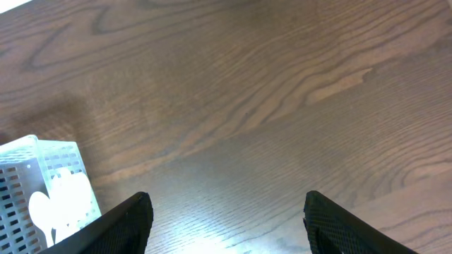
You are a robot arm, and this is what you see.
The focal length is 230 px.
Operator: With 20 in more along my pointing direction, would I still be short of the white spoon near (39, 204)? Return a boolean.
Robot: False
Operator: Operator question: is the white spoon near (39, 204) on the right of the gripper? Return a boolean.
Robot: False
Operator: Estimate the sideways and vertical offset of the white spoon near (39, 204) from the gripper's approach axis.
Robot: 11.7 in left, then 7.7 in down
